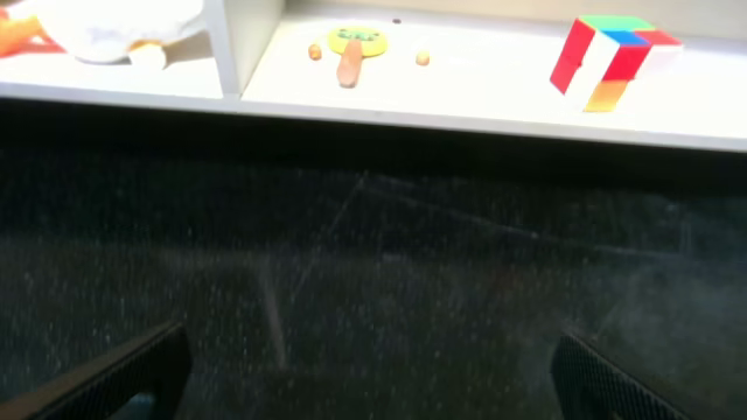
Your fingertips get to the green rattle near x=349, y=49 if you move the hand 2.2 cm left, 4.5 cm up and 25.1 cm forward.
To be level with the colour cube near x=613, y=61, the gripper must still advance 19.2 cm.
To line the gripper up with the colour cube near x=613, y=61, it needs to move 15.2 cm right.
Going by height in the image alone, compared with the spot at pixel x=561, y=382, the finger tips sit higher.
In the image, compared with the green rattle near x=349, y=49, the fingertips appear lower.
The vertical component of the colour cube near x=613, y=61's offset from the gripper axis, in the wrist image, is 4.5 cm up.
